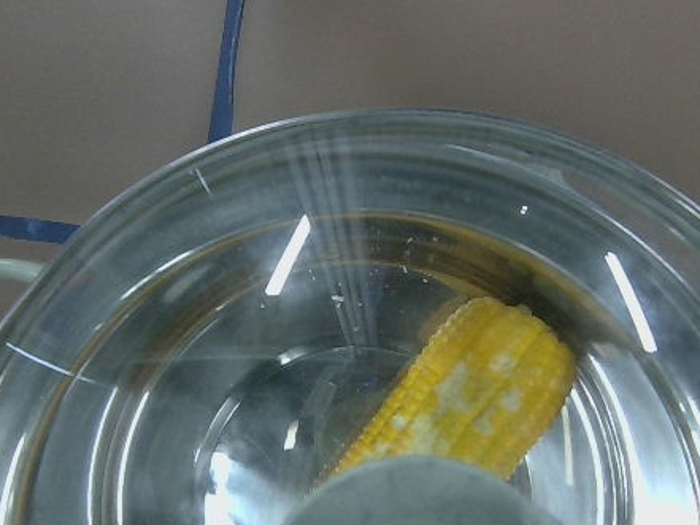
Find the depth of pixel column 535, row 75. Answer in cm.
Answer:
~34.8 cm
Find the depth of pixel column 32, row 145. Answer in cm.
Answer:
~34.7 cm
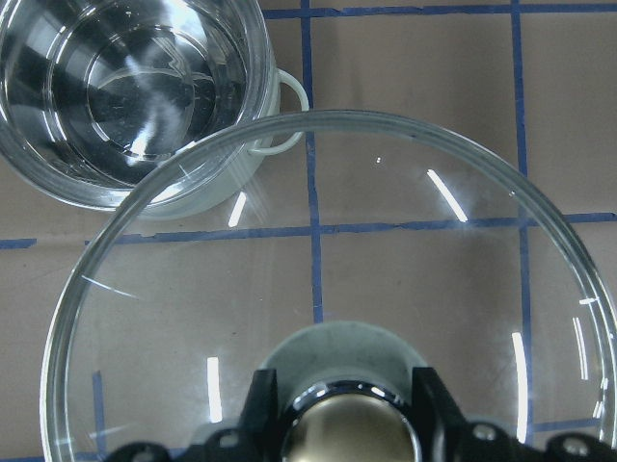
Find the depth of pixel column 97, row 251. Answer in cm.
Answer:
~21.3 cm
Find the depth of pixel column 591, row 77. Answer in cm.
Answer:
~51.0 cm
